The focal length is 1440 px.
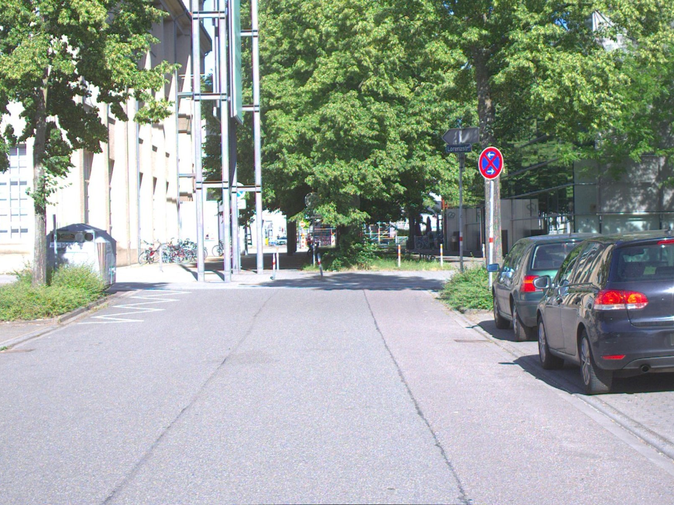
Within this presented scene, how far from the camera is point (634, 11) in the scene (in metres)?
26.0

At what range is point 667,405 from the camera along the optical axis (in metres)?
12.5

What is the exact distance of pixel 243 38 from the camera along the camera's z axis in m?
46.6

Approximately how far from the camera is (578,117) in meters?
27.6

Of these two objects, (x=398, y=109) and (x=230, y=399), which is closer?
(x=230, y=399)

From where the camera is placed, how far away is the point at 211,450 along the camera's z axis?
10.2 meters

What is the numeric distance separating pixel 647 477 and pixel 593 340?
4626 mm

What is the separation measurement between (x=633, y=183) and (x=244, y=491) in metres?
44.9

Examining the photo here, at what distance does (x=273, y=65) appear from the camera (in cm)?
5358

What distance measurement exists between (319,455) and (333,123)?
1578 inches

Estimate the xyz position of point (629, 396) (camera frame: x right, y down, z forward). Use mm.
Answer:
(2708, 1327, 13341)

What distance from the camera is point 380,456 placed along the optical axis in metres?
9.94

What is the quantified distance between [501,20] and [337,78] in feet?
66.1

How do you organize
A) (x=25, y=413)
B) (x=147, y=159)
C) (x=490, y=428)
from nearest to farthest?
(x=490, y=428), (x=25, y=413), (x=147, y=159)

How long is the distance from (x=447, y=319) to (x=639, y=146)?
84.6ft

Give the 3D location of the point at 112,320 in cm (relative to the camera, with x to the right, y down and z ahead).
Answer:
(-418, 125, 2692)

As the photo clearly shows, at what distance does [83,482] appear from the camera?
904cm

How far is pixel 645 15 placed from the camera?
1018 inches

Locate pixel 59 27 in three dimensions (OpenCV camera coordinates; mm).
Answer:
(-5292, -4269, 27490)

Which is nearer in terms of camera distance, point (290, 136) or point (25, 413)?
point (25, 413)

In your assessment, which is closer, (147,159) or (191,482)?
(191,482)

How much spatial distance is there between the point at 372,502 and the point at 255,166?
150 ft

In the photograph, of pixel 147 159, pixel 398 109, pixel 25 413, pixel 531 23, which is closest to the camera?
pixel 25 413
